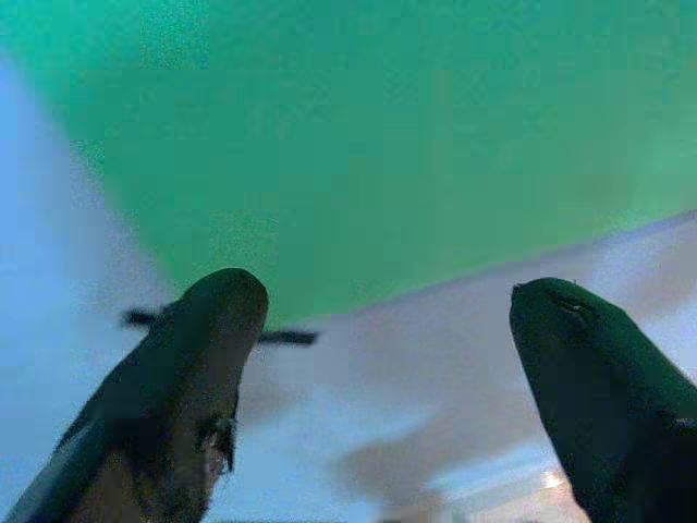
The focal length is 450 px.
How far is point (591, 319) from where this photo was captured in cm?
7.4

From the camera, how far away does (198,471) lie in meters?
0.07

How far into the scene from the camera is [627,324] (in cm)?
7.4

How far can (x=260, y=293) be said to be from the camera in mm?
103

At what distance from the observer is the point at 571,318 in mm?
76
